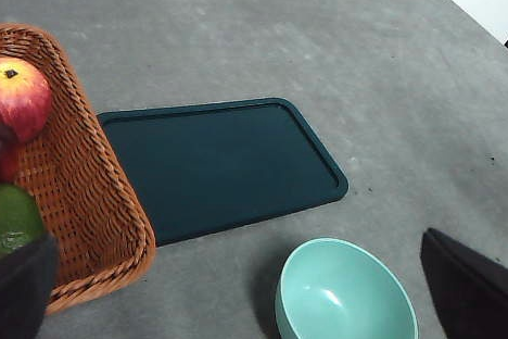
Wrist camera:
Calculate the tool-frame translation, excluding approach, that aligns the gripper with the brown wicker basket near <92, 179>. 12.5cm left, 11.5cm down
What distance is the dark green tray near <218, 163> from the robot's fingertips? 41.3cm
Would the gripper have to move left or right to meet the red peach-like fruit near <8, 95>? Left
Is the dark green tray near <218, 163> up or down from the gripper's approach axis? Down
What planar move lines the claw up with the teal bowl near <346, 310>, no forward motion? 9.4cm right, 24.1cm down
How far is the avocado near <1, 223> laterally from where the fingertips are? 16.5cm left
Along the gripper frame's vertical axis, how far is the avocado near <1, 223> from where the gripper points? 11.0cm down
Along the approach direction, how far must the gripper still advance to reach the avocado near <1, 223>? 19.0cm
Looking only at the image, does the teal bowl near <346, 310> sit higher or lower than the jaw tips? Lower
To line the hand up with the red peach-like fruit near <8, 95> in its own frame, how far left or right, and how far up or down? 19.3cm left, 4.7cm down
